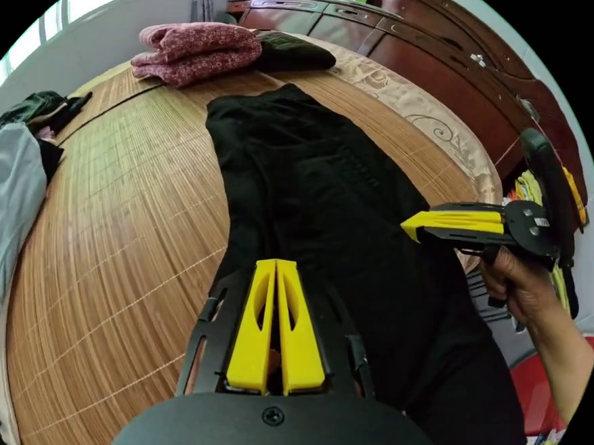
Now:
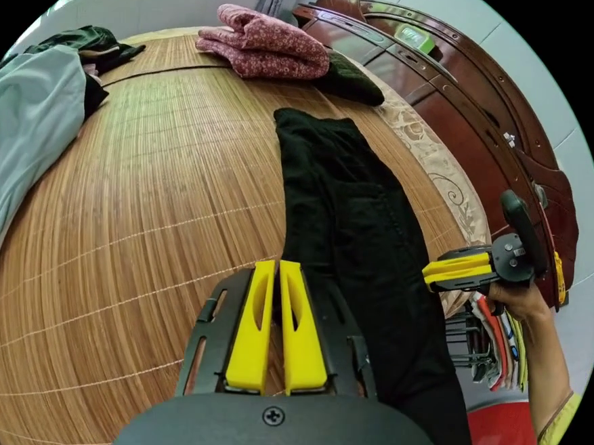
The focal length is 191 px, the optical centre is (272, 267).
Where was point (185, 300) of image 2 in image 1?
[137, 318]
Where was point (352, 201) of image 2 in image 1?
[301, 165]
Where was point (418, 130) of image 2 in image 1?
[381, 77]
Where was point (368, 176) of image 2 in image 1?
[319, 133]
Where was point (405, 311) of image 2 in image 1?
[401, 278]
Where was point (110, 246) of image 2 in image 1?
[77, 285]
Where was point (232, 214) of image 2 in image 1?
[170, 222]
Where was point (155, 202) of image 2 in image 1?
[106, 234]
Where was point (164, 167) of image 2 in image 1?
[111, 199]
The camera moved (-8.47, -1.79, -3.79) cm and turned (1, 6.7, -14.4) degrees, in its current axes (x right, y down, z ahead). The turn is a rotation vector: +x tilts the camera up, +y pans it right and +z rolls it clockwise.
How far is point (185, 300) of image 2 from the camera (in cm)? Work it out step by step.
Same point in image 1: (137, 318)
Lens distortion: too large to triangulate
Estimated depth ≈ 19.6 cm
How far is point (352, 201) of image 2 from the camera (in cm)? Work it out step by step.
Same point in image 1: (301, 165)
Lens distortion: too large to triangulate
Estimated depth ≈ 28.4 cm
